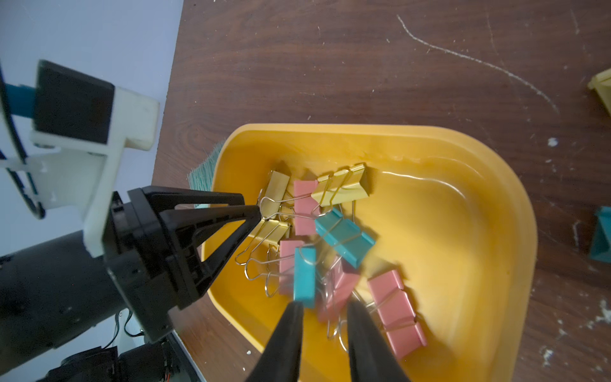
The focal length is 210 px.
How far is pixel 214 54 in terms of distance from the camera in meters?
0.40

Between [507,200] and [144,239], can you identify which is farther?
[144,239]

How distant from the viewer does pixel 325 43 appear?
0.24m

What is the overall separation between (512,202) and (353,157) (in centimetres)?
11.5

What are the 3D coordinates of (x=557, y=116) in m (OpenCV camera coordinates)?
(0.150, -0.044, 0.132)

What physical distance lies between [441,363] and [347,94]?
221 mm

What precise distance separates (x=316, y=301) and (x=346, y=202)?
8.9cm

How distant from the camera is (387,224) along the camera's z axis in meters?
0.18

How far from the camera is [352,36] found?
223 millimetres

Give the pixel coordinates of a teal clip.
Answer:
(602, 238)

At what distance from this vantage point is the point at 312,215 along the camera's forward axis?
8.30 inches

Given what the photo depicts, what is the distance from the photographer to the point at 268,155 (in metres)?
0.24

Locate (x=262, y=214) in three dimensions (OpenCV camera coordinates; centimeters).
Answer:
(-6.1, 2.4, 25.7)

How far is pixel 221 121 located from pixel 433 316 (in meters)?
0.37

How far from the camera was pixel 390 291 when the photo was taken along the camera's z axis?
0.16 meters

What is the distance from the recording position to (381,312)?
16.2cm

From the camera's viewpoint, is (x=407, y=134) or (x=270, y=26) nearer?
(x=407, y=134)

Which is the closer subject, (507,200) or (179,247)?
(507,200)

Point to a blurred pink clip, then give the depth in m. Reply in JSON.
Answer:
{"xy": [340, 284], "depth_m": 0.184}
